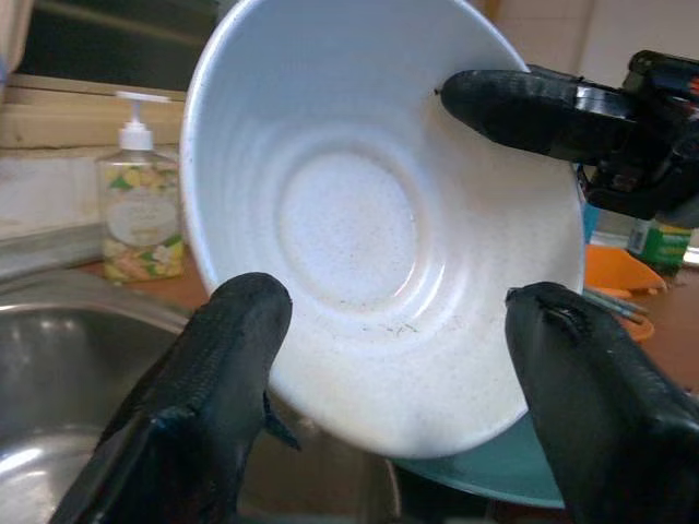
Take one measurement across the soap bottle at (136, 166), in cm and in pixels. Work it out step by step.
Real span ≈ 17.9 cm
Endpoints: (131, 92), (145, 278)
Apparent span = sqrt((145 - 131)^2 + (278 - 92)^2) = 187 px
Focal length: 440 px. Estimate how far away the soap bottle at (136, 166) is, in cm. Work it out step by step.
Distance from the camera = focal length * real span / apparent span = 440 * 17.9 / 187 = 42.1 cm
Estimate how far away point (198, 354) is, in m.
0.07
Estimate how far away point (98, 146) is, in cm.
51.1
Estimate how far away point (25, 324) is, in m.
0.37
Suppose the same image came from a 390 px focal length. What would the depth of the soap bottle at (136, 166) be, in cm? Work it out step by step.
Distance from the camera = focal length * real span / apparent span = 390 * 17.9 / 187 = 37.3 cm
